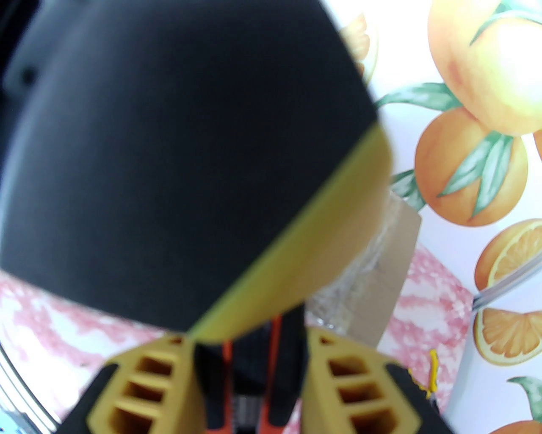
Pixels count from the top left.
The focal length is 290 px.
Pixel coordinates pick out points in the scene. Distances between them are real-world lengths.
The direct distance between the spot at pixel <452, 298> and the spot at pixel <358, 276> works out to 44.8 cm.
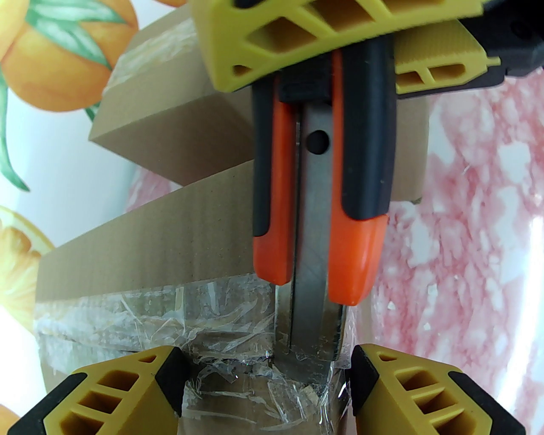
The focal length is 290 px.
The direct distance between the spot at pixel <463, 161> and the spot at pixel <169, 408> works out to 27.1 cm.
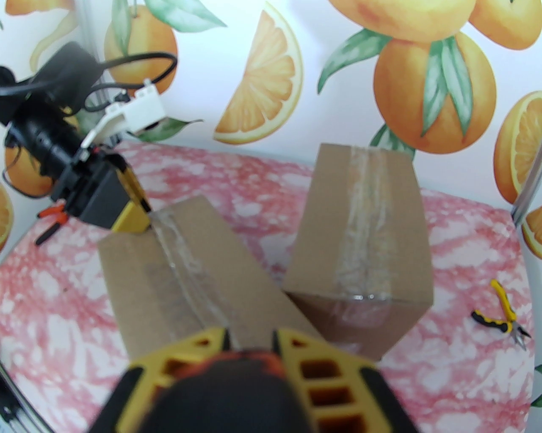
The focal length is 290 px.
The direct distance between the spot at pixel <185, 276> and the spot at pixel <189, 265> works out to 1.2 cm.
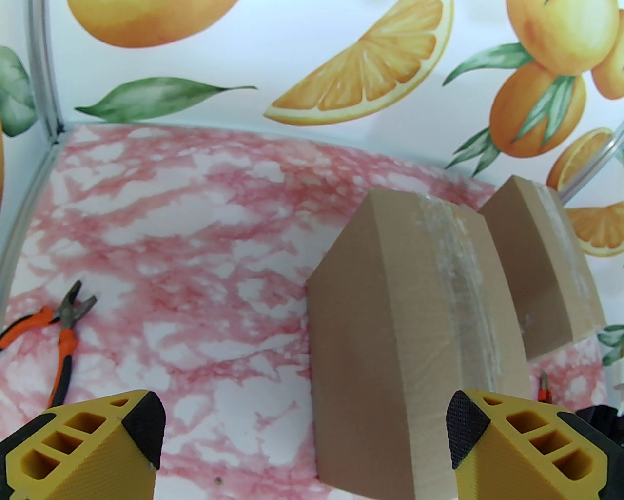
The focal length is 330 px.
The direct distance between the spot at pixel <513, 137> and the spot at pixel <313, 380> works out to 59.7 cm.
